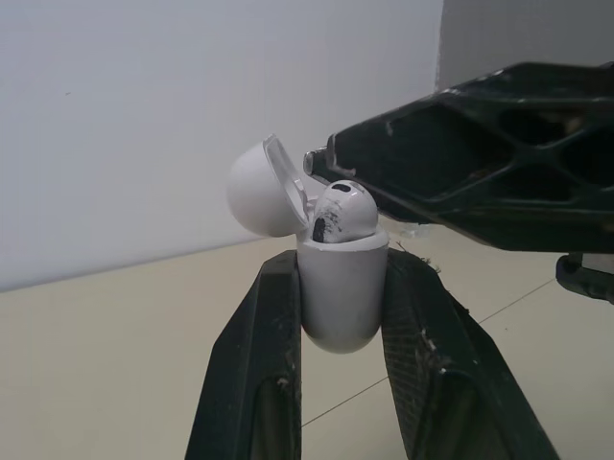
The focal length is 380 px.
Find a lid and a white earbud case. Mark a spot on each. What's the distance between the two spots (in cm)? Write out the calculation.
Lid: pixel (257, 188), depth ≈ 7.3 cm
White earbud case: pixel (341, 310), depth ≈ 7.9 cm
Gap across the image ≈ 3.0 cm
Depth gap = 7.9 - 7.3 = 0.6 cm
Distance = √(gap across the image² + depth gap²) = √(3.0² + 0.6²) = 3.1 cm
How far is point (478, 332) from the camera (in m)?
0.065
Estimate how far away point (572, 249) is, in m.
0.067
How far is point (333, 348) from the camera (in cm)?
8.2
